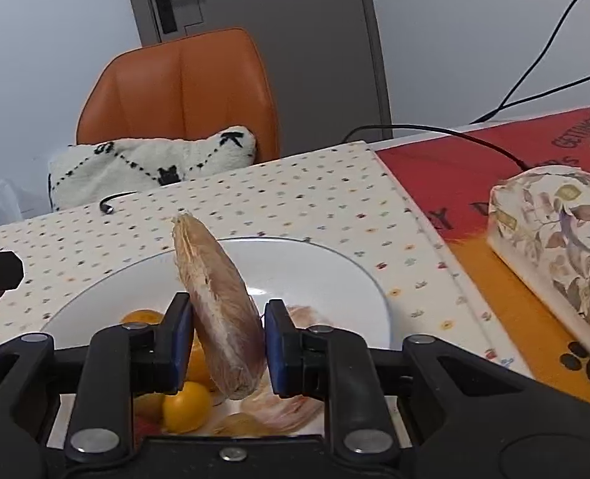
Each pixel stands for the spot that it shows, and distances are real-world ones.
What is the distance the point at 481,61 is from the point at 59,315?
111.7 centimetres

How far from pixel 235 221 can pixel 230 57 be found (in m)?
0.57

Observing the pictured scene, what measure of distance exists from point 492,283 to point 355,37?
5.267ft

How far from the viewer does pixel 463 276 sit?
298 mm

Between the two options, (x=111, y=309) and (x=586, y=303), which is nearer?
(x=586, y=303)

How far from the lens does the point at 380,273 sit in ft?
1.06

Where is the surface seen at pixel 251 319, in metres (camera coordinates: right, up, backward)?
(-0.012, -0.022, -0.127)

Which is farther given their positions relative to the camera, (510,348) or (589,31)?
(589,31)

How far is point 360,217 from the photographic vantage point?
40.8cm

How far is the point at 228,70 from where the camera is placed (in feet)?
2.93

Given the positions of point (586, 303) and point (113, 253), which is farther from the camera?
point (113, 253)

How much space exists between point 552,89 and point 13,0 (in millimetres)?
1789

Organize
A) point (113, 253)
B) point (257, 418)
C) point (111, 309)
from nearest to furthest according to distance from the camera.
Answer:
point (257, 418) < point (111, 309) < point (113, 253)

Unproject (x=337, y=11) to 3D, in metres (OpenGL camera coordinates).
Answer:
(0.183, 0.858, -1.624)

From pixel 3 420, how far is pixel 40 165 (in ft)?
6.32

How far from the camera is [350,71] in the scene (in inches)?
68.55

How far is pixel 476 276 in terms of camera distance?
0.31 meters

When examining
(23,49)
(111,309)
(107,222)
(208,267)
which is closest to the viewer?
(208,267)

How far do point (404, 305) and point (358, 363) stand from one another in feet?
0.69

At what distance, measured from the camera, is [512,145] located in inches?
19.24

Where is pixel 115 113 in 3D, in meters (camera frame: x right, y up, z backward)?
(-0.397, 0.279, -0.956)

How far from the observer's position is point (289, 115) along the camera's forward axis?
1.78m

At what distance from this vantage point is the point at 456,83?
3.976ft
